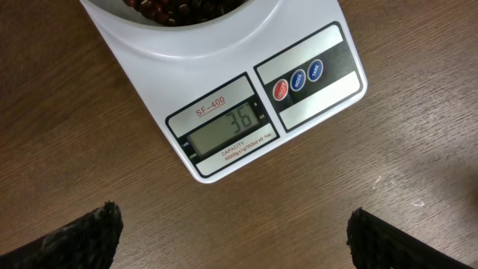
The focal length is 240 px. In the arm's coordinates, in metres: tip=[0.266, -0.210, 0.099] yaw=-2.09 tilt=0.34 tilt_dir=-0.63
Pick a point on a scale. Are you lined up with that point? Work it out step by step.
Scale: pixel (244, 77)
Where the gripper would land: (233, 164)
Offset right in the image: about 0.007 m
Offset up in the image: about 0.065 m
Image right, in the arm's axes = (cos(yaw), sin(yaw)) = (cos(-2.09), sin(-2.09)) = (-0.496, -0.868)
Image up, in the arm's axes = (-sin(yaw), cos(yaw)) = (0.868, -0.496)
Move = offset right * image right + offset up * image up = 0.007 * (-0.496, -0.868) + 0.065 * (0.868, -0.496) = (0.053, -0.038) m
Goal = tip + move = (0.266, -0.210) + (0.053, -0.038) = (0.319, -0.248) m
Distance to move = sqrt(0.053^2 + (-0.038)^2) = 0.065 m
Lined up (within 0.02 m)? 0.065 >= 0.02, so no
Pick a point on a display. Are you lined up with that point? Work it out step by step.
Display: pixel (240, 119)
Where the gripper would land: (233, 164)
Offset right in the image: about 0.004 m
Offset up in the image: about 0.035 m
Image right, in the arm's axes = (cos(yaw), sin(yaw)) = (cos(-2.09), sin(-2.09)) = (-0.496, -0.868)
Image up, in the arm's axes = (-sin(yaw), cos(yaw)) = (0.868, -0.496)
Move = offset right * image right + offset up * image up = 0.004 * (-0.496, -0.868) + 0.035 * (0.868, -0.496) = (0.028, -0.021) m
Goal = tip + move = (0.266, -0.210) + (0.028, -0.021) = (0.294, -0.231) m
Distance to move = sqrt(0.028^2 + (-0.021)^2) = 0.035 m
Lined up (within 0.02 m)? 0.035 >= 0.02, so no
